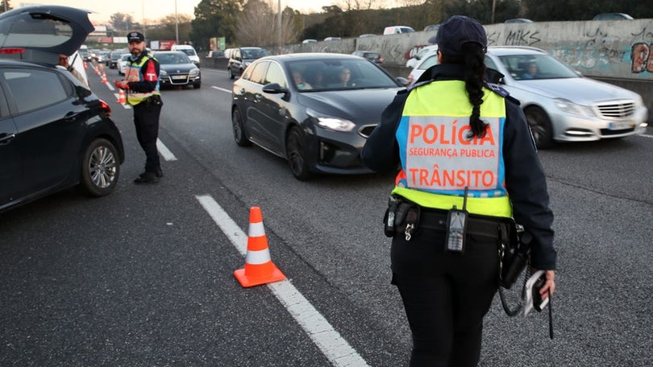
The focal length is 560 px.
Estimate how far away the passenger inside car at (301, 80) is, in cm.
766.4
